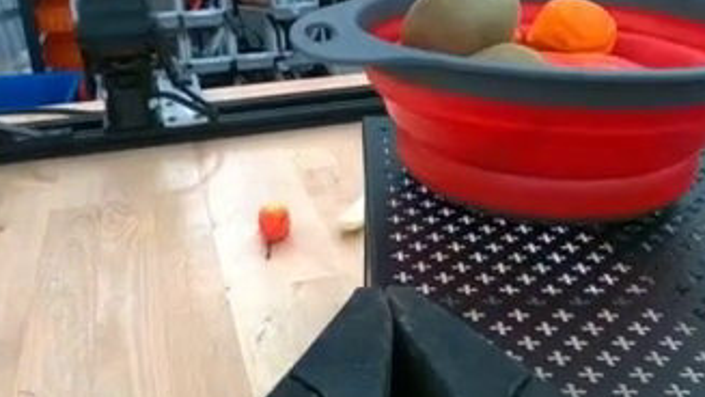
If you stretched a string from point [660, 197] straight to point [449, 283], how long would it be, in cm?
10.4
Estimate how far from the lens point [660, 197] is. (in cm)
30.4
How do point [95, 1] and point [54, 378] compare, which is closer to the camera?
point [54, 378]
